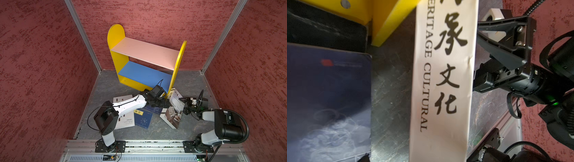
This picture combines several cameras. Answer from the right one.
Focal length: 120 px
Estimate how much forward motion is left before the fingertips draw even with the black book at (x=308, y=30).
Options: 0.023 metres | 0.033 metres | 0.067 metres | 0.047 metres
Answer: 0.067 metres
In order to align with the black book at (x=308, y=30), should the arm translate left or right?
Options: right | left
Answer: left
